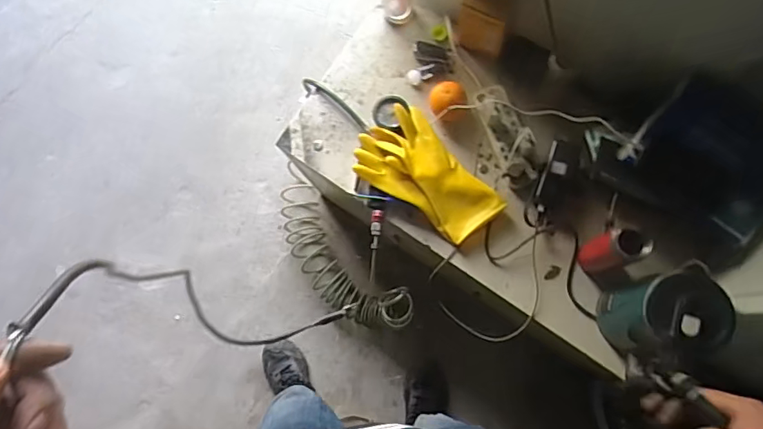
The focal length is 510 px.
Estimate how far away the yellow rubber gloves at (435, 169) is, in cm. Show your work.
Endpoints: (373, 126), (473, 234)
Real size ≈ 25.8 cm
Size in pixels = √((473 - 373)² + (234 - 126)²) = 147 px
Depth = focal length · real size / size in pixels = 510 · 25.8 / 147 = 89.5 cm
